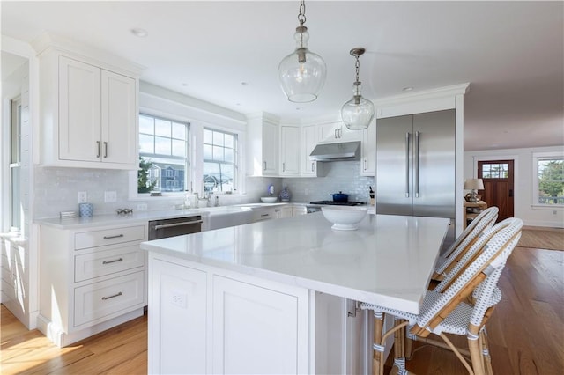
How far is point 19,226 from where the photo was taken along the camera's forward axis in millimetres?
2766

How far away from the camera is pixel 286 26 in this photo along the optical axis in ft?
7.11

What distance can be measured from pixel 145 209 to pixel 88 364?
170 centimetres

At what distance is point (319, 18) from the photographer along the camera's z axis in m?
2.06

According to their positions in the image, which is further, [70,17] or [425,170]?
[425,170]

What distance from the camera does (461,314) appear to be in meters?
1.39

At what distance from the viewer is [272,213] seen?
459 cm

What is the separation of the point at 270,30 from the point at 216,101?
2080 millimetres

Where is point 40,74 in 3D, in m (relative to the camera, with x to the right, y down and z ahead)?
(-2.07, -0.97, 2.45)

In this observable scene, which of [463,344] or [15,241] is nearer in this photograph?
[463,344]

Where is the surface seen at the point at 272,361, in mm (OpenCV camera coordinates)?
(-34, 643, 1061)

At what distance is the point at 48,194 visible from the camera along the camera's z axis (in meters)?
2.54

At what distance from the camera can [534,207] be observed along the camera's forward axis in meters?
8.72

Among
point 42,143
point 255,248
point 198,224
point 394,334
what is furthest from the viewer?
point 198,224

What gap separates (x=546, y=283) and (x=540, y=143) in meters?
6.18

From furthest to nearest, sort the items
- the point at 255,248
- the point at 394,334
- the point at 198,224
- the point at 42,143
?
the point at 198,224, the point at 42,143, the point at 394,334, the point at 255,248

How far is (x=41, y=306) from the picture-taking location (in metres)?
2.44

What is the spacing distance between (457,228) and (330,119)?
100 inches

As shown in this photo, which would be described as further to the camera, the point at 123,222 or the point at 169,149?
the point at 169,149

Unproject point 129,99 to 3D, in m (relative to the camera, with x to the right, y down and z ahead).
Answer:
(-1.51, -0.87, 2.83)

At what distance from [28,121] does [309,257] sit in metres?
2.79

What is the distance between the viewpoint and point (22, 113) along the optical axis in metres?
2.63

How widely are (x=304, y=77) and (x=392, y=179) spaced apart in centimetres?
275
